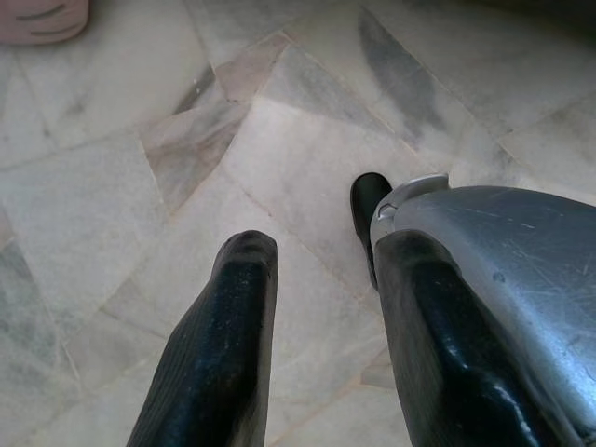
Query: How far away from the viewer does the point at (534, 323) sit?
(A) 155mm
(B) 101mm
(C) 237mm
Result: B
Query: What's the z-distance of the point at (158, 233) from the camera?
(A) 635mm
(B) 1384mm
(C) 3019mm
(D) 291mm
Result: A
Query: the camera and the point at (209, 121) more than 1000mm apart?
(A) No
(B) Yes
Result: A
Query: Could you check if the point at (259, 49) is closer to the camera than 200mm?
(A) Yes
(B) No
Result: B
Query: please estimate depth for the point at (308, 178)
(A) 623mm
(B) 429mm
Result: A
